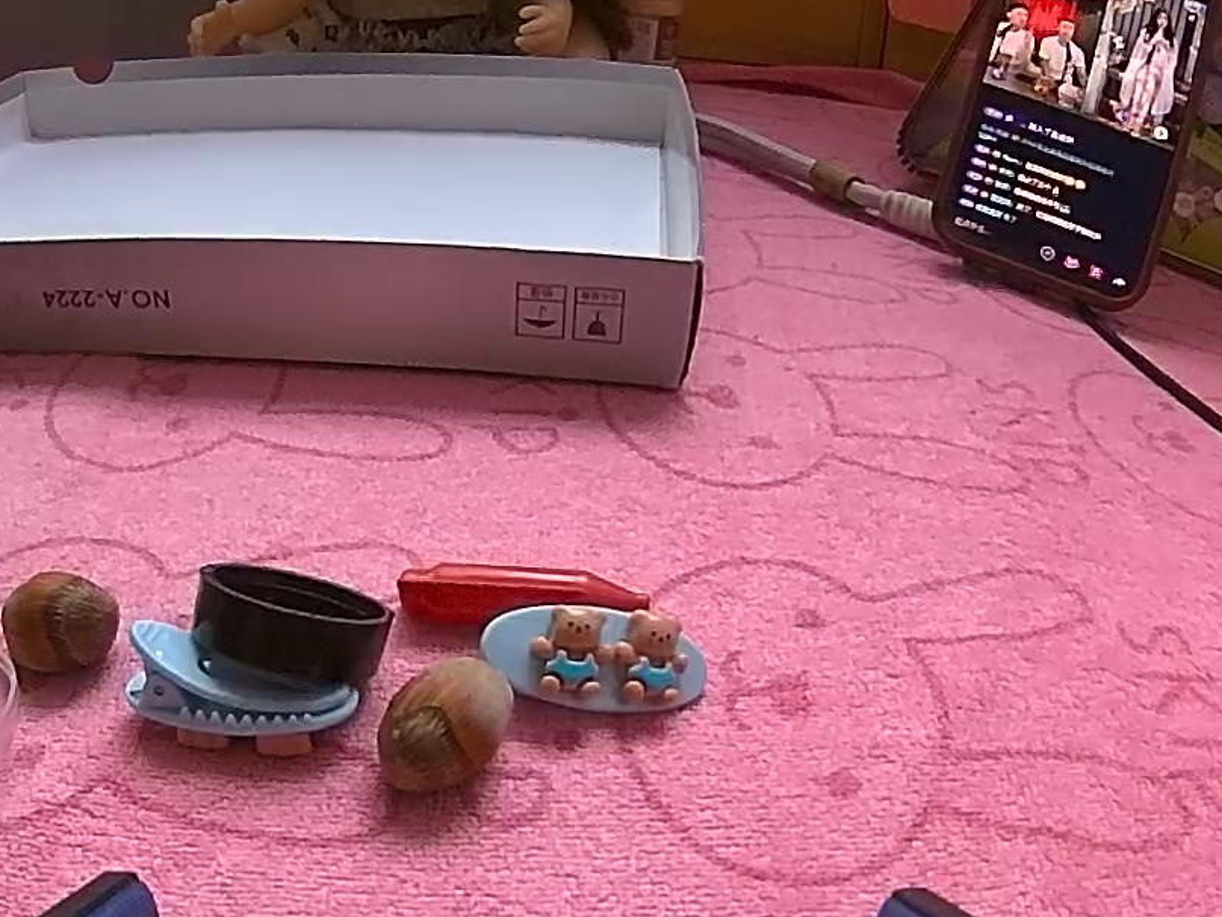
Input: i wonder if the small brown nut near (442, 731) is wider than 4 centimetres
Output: No.
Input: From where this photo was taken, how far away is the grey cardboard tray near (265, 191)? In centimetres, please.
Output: 38.9 centimetres.
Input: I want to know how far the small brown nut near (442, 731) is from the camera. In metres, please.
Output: 0.171 metres.
